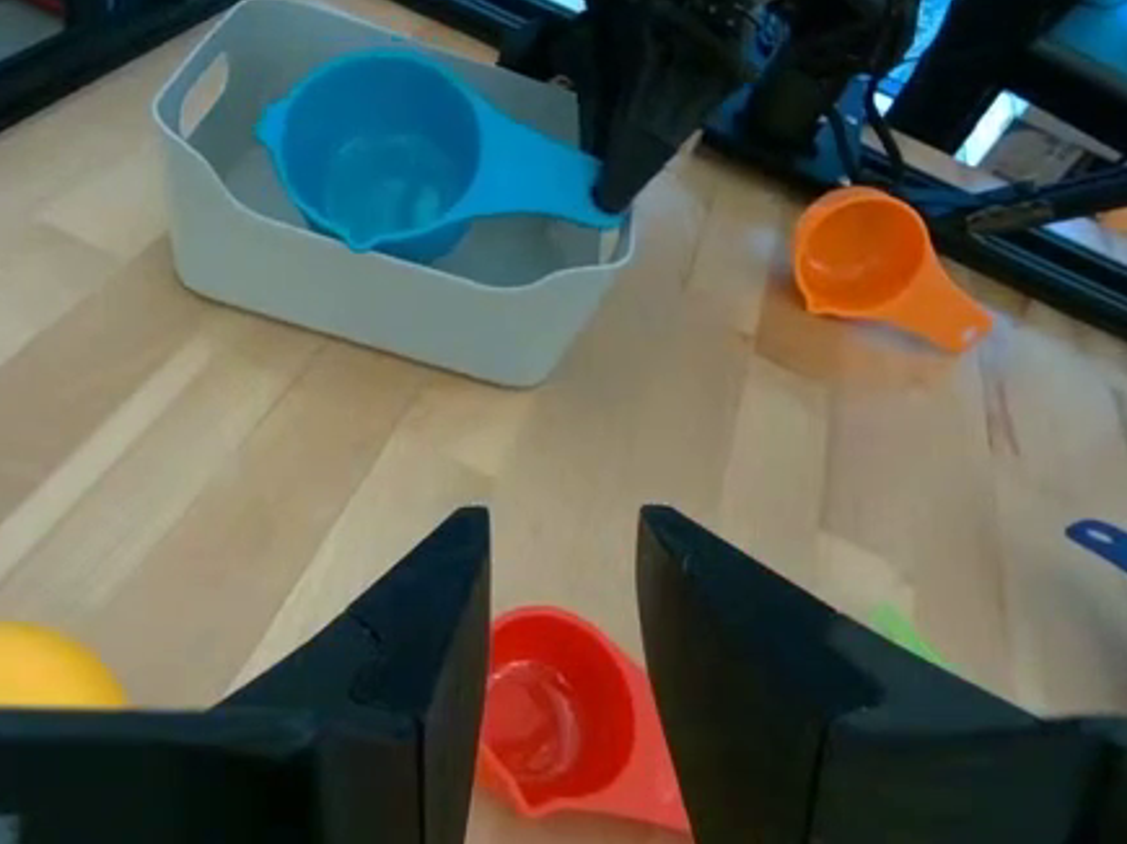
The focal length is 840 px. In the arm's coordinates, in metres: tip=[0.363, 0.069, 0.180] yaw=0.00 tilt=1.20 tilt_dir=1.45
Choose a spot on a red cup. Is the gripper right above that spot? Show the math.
Red cup: at (545, 721)
Where the gripper would land: below the image
Gap right in the image ≈ 0.062 m
Gap up in the image ≈ 0.061 m
Image right, in the arm's axes = (cos(yaw), sin(yaw)) = (cos(0.00), sin(0.00)) = (1.000, 0.000)
Image up, in the arm's axes = (-sin(yaw), cos(yaw)) = (0.000, 1.000)
Move = gap right × image right + gap up × image up = 0.062 × (1.000, 0.000) + 0.061 × (0.000, 1.000) = (0.062, 0.061) m
Target = tip + move = (0.363, 0.069) + (0.062, 0.061) = (0.425, 0.130) m
Distance to move = √(0.062² + 0.061²) = 0.087 m
Lined up (within 0.02 m)? 0.087 ≥ 0.02, so no
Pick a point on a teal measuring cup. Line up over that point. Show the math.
Teal measuring cup: at (384, 151)
Where the gripper would land: below the image
Gap right in the image ≈ -0.027 m
Gap up in the image ≈ 0.263 m
Image right, in the arm's axes = (cos(yaw), sin(yaw)) = (cos(0.00), sin(0.00)) = (1.000, 0.000)
Image up, in the arm's axes = (-sin(yaw), cos(yaw)) = (0.000, 1.000)
Move = gap right × image right + gap up × image up = -0.027 × (1.000, 0.000) + 0.263 × (0.000, 1.000) = (-0.027, 0.263) m
Target = tip + move = (0.363, 0.069) + (-0.027, 0.263) = (0.336, 0.332) m
Distance to move = √((-0.027)² + 0.263²) = 0.264 m
Lined up to begin with (within 0.02 m)? 0.264 ≥ 0.02, so no
